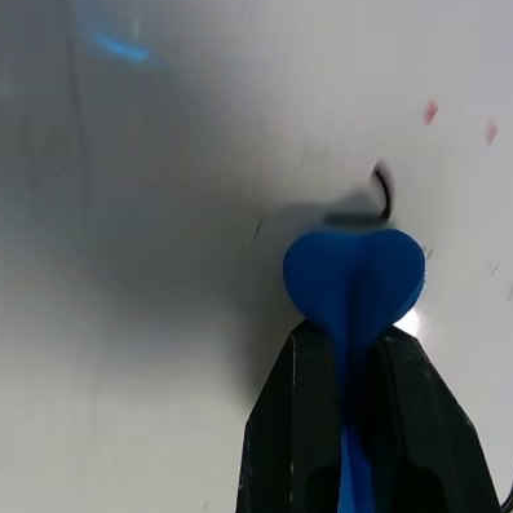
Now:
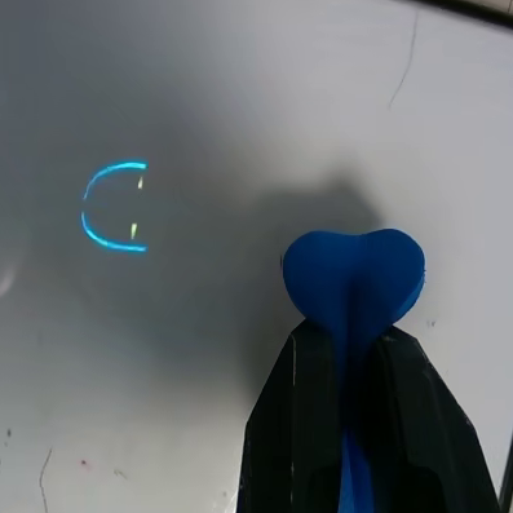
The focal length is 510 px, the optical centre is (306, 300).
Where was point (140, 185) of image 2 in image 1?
out of view
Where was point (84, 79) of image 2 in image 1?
out of view
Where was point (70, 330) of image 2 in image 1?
out of view
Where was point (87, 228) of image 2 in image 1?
out of view
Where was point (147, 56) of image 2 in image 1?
out of view
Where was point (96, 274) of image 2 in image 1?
out of view
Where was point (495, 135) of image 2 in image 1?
out of view
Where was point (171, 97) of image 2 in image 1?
out of view
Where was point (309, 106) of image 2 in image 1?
out of view
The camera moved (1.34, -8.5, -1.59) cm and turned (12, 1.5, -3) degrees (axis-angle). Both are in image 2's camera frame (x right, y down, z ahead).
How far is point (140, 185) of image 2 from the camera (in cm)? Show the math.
In image 1: out of view, so can't triangulate
Depth ~ 12.6 cm
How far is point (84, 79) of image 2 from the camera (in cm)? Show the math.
In image 1: out of view, so can't triangulate
Depth ~ 11.9 cm
